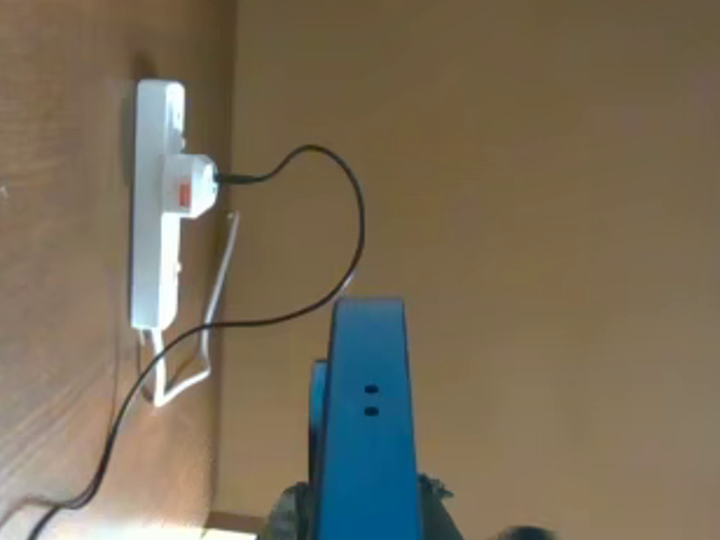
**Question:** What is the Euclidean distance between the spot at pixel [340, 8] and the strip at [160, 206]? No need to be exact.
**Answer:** 19 inches

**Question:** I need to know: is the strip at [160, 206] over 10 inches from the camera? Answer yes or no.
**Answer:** yes

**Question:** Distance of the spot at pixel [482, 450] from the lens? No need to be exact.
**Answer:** 42 inches

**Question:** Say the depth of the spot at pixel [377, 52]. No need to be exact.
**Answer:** 38 inches

